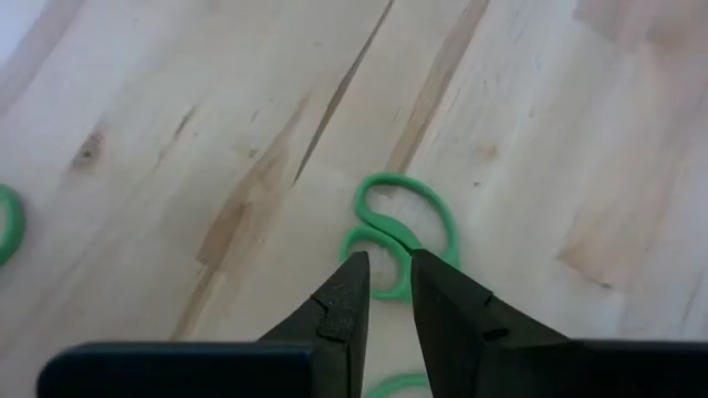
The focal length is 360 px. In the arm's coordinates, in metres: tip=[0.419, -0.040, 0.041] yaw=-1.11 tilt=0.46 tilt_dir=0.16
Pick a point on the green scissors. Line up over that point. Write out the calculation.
Green scissors: at (11, 203)
Going straight down, the gripper lands at: (362, 255)
Offset right in the picture ~ -0.145 m
Offset up in the picture ~ 0.022 m
Picture right, in the arm's axes = (cos(yaw), sin(yaw)) = (cos(-1.11), sin(-1.11)) = (0.445, -0.896)
Picture up, in the arm's axes = (-sin(yaw), cos(yaw)) = (0.896, 0.445)
Move = offset right * picture right + offset up * picture up = -0.145 * (0.445, -0.896) + 0.022 * (0.896, 0.445) = (-0.045, 0.140) m
Goal = tip + move = (0.419, -0.040) + (-0.045, 0.140) = (0.374, 0.100) m
Length of the move = sqrt((-0.045)**2 + 0.140**2) = 0.147 m
Lined up before moving (within 0.02 m)? 0.147 >= 0.02, so no
